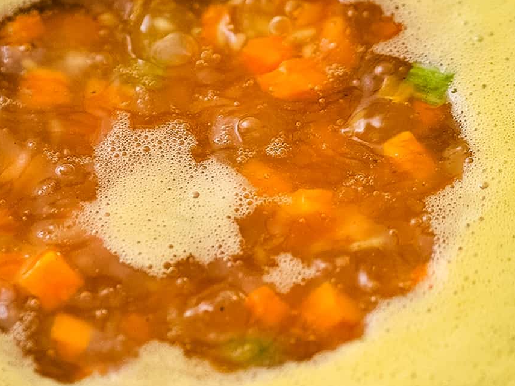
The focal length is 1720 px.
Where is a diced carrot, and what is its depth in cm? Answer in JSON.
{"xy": [294, 79], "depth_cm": 48.5}
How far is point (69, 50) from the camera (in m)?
0.498
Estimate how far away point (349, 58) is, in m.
0.491
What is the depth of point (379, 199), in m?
0.458
